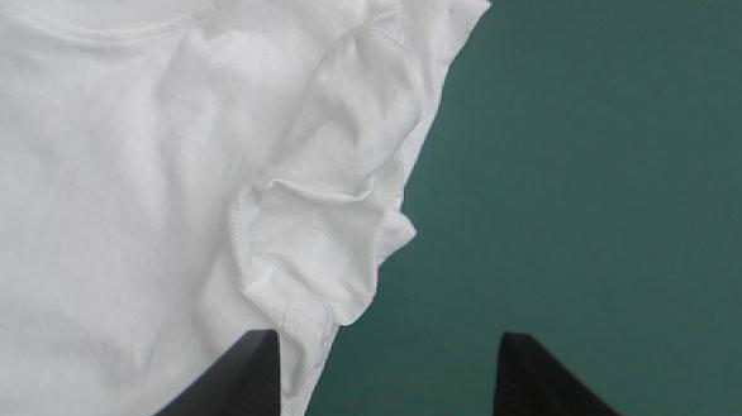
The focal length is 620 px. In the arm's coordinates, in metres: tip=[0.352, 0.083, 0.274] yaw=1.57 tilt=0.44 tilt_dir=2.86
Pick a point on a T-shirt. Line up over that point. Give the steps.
T-shirt: at (322, 229)
Going straight down, the gripper lands at: (335, 300)
Error right in the image ≈ -0.008 m
Error up in the image ≈ 0.034 m
Image right, in the arm's axes = (cos(yaw), sin(yaw)) = (cos(1.57), sin(1.57)) = (0.001, 1.000)
Image up, in the arm's axes = (-sin(yaw), cos(yaw)) = (-1.000, 0.001)
Move = error right · image right + error up · image up = -0.008 · (0.001, 1.000) + 0.034 · (-1.000, 0.001) = (-0.034, -0.008) m
New position = tip + move = (0.352, 0.083) + (-0.034, -0.008) = (0.318, 0.075) m
Distance to move = √((-0.034)² + (-0.008)²) = 0.035 m
Lined up before moving (within 0.02 m)? 0.035 ≥ 0.02, so no
